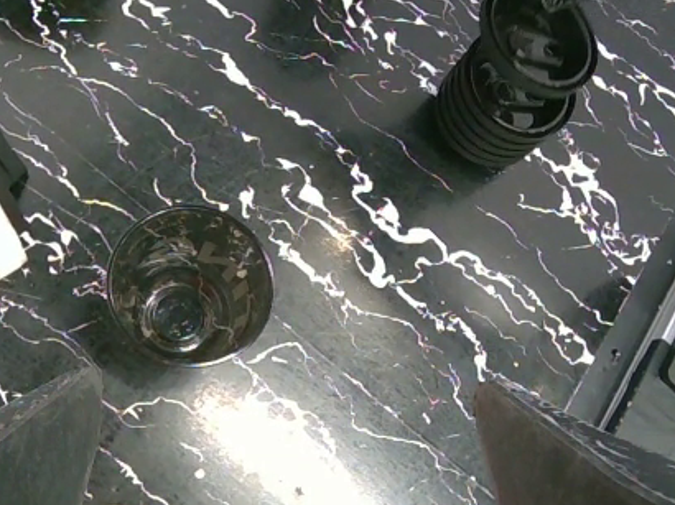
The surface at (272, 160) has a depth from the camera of 47.6 centimeters.
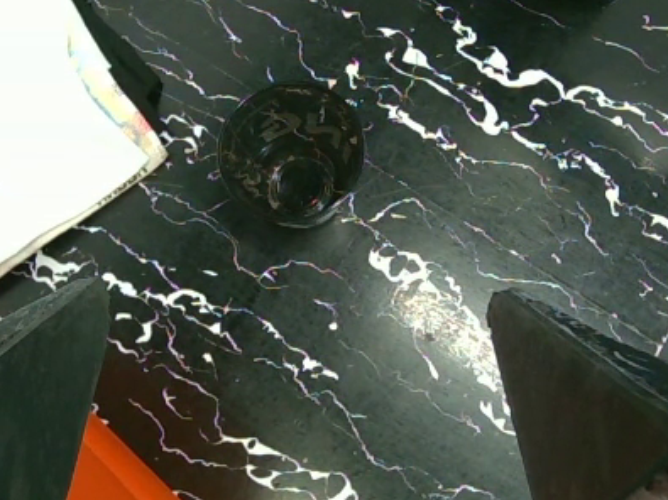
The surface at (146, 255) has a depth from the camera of 47.5 centimeters.
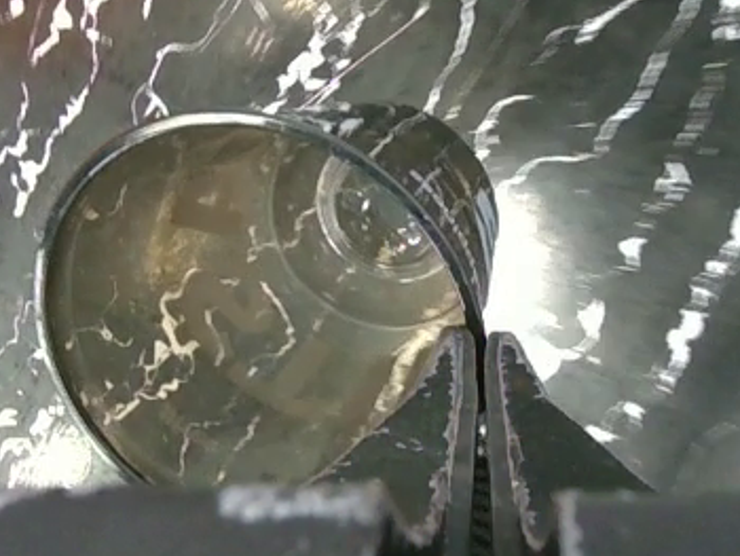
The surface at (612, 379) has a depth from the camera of 34.7 centimeters.
